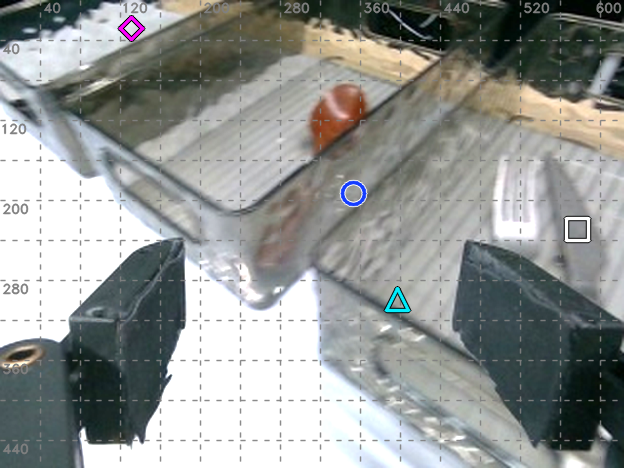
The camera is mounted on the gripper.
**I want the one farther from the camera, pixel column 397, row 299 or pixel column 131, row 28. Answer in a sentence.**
Pixel column 131, row 28 is the more distant one.

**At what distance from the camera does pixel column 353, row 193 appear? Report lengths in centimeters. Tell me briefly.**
Depth: 24.2 cm.

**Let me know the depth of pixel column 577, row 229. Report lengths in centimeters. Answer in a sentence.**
It's 25.9 cm away.

